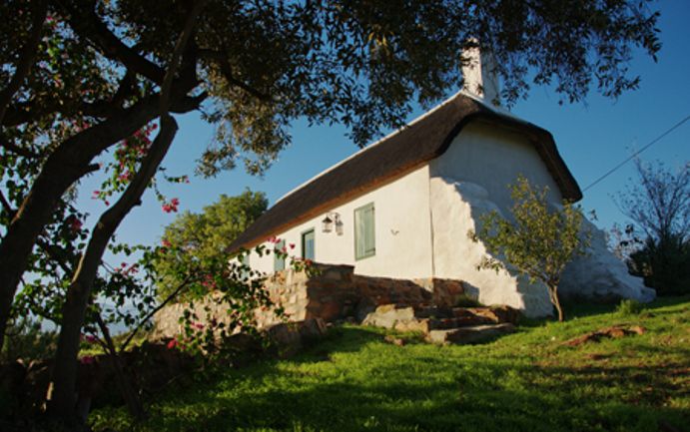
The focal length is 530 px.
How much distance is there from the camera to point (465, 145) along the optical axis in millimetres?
12953

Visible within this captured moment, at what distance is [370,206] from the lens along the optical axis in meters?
13.9

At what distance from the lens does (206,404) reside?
4918mm

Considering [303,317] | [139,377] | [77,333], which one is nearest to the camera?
[77,333]

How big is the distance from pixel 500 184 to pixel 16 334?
1136 centimetres

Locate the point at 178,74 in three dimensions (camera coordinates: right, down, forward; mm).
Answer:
(-1610, -1369, 5137)

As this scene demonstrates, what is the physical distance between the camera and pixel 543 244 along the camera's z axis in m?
9.15

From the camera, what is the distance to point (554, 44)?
18.0 ft

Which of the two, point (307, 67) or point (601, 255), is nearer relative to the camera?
point (307, 67)

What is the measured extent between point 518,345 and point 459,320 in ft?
4.72

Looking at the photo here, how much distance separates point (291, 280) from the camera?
32.7 ft

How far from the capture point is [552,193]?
1480cm

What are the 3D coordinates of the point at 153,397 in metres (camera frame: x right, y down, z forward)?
(-1.76, 1.67, 4.89)

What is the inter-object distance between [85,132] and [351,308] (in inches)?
265

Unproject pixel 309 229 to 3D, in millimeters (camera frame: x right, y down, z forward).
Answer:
(-1107, 431, 16391)

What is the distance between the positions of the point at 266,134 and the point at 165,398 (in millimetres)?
3450

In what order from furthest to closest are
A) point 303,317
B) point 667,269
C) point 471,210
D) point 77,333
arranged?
point 667,269 → point 471,210 → point 303,317 → point 77,333

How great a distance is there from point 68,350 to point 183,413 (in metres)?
1.34

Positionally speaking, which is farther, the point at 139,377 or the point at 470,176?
the point at 470,176

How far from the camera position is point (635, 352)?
6199 millimetres

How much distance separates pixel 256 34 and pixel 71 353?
140 inches

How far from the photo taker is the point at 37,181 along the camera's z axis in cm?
377

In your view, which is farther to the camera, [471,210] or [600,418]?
[471,210]
